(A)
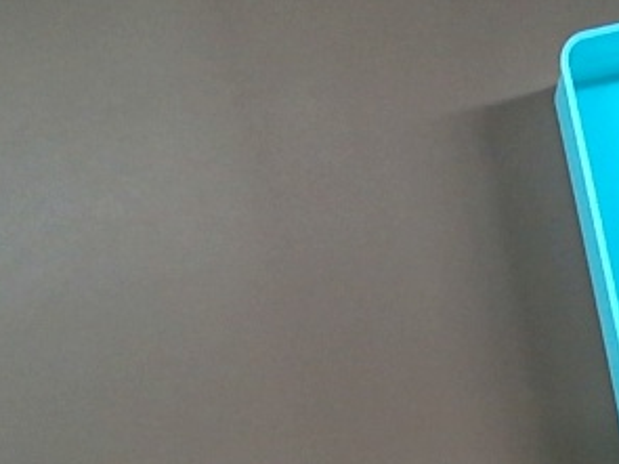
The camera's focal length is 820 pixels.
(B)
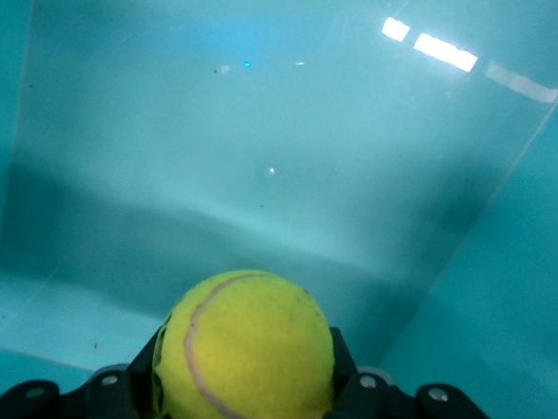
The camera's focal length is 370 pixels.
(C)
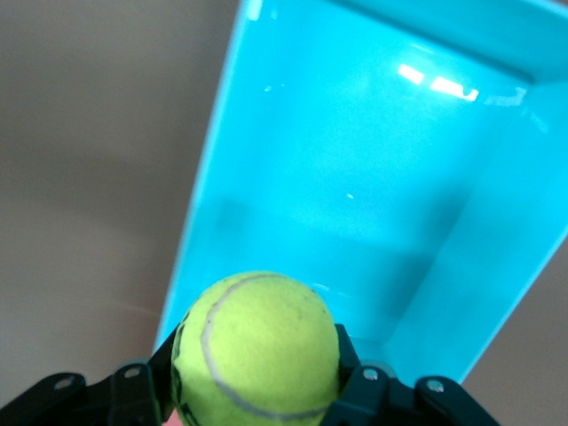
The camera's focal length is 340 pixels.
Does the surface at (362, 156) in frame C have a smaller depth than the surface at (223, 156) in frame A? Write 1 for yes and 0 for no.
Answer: 1
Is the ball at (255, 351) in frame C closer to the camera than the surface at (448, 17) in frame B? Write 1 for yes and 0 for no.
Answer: 1
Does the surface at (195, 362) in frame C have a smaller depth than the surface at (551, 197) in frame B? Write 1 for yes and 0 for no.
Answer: 1
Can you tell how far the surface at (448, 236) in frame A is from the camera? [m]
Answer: 0.518 m
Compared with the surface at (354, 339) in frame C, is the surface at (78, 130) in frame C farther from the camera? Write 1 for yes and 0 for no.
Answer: 0
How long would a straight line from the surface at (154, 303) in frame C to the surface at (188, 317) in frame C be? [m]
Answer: 0.264 m
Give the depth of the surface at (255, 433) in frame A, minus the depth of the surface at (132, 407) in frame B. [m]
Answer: 0.440 m
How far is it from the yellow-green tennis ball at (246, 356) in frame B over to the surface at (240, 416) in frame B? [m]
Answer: 0.018 m
